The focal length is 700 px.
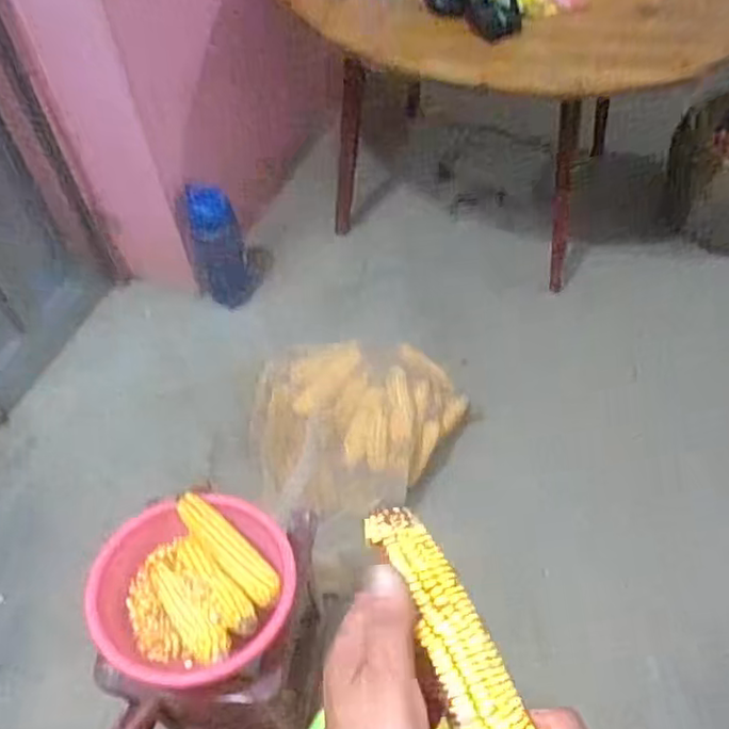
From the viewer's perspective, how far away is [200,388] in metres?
1.817

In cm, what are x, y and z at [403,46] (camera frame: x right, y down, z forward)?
(8.7, -66.3, 158.9)

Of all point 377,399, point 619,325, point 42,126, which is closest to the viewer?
point 377,399

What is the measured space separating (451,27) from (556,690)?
1.428 meters

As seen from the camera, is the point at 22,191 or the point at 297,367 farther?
the point at 22,191

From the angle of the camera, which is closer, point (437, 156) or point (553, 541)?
point (553, 541)

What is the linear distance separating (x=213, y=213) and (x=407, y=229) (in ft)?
1.699

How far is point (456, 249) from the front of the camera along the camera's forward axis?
1914 mm

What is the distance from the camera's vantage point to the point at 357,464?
1463mm

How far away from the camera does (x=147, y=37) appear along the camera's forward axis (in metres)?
1.532

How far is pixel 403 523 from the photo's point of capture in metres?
0.387

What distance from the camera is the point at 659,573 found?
1468mm

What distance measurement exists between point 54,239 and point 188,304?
32.6cm

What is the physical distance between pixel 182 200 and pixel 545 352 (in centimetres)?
97.6

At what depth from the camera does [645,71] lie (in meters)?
1.448

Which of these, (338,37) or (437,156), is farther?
(437,156)

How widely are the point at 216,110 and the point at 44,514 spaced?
1.131 m

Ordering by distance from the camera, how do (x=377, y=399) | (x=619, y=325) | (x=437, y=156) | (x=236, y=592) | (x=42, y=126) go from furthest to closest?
(x=437, y=156)
(x=619, y=325)
(x=42, y=126)
(x=377, y=399)
(x=236, y=592)

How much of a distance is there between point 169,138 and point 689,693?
1647 millimetres

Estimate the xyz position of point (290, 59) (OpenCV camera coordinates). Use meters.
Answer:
(-0.199, -0.837, 2.107)

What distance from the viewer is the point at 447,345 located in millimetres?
1888

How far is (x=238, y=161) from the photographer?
2.076m

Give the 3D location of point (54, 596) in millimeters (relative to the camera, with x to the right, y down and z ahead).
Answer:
(-666, 503, 1512)
